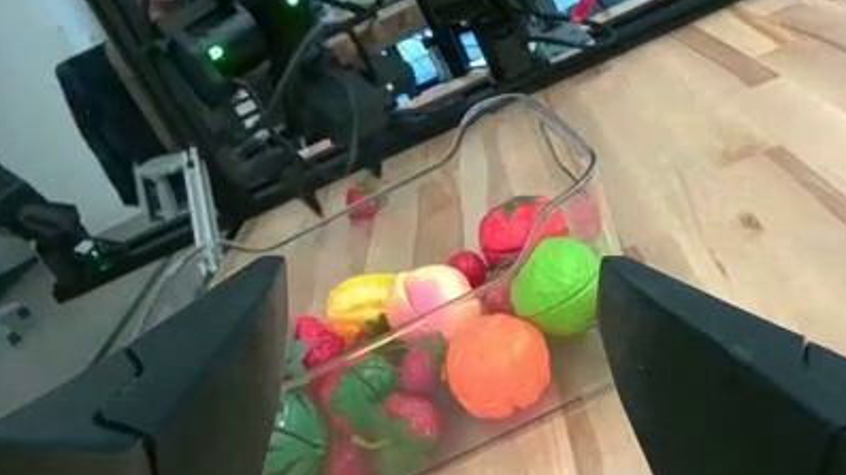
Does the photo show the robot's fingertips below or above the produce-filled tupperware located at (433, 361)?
In the photo, the robot's fingertips are above the produce-filled tupperware located at (433, 361).

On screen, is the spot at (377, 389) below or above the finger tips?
In the image, the spot at (377, 389) is below the finger tips.

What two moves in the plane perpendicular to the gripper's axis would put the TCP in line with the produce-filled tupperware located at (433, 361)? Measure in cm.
It's 0.7 cm to the right and 13.4 cm down.

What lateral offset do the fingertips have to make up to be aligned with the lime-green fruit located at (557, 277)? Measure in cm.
Looks like 6.1 cm to the right.

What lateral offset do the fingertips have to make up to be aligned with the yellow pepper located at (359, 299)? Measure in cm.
Looks like 3.0 cm to the left.

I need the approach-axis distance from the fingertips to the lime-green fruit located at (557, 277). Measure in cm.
17.5 cm in the pointing direction.

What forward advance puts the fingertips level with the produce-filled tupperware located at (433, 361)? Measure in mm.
Approx. 163 mm.

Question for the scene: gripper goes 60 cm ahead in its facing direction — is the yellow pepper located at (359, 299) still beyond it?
No

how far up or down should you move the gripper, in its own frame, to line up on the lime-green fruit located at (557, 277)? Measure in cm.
For the arm to point straight at the lime-green fruit located at (557, 277), its up/down shift in the tool frame is 9.8 cm down.

